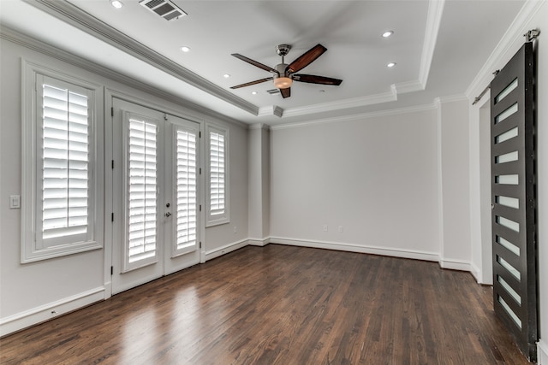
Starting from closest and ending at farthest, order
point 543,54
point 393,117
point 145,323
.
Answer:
point 543,54 < point 145,323 < point 393,117

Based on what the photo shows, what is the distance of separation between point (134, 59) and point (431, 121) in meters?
4.70

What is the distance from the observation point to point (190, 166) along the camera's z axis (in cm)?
427

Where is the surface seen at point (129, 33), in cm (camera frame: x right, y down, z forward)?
(-146, -151, 254)

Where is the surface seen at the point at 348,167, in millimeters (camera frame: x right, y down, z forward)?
(1527, -300, 5156)

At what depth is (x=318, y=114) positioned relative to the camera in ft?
16.3

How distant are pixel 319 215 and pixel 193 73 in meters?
3.66

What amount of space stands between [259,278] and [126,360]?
6.56 ft

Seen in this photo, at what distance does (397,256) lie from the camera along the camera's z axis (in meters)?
4.70

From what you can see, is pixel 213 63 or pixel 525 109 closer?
pixel 525 109

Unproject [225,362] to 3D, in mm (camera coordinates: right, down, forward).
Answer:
(-377, 1401, 1948)

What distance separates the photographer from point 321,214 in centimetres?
542

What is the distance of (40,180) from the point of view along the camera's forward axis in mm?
2465

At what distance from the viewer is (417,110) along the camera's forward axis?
4559 millimetres

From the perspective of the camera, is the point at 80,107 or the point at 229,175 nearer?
the point at 80,107

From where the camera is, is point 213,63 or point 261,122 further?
point 261,122

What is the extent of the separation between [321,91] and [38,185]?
3804mm

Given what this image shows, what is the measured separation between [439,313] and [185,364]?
2.56m

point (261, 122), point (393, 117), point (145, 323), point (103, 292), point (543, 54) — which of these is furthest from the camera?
point (261, 122)

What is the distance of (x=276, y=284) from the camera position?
138 inches

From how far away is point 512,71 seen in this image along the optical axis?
2189 millimetres

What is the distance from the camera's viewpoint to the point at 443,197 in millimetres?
4109

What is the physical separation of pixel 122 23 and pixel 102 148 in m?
1.41
